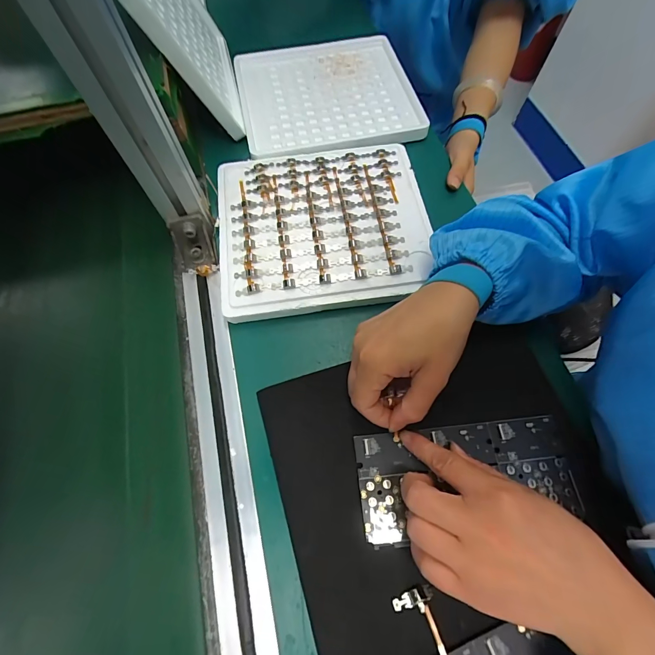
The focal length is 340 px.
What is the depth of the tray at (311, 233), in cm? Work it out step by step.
Endpoints: (219, 232), (431, 232)
Actual size: about 23.1 cm
Size in the image = 431 - 219 = 212 px
Depth = focal length * actual size / size in the image = 340 * 23.1 / 212 = 37.0 cm
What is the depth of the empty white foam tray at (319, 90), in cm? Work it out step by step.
Endpoints: (241, 112), (413, 88)
Actual size: about 23.0 cm
Size in the image = sqrt((413 - 241)^2 + (112 - 88)^2) = 174 px
Depth = focal length * actual size / size in the image = 340 * 23.0 / 174 = 44.9 cm
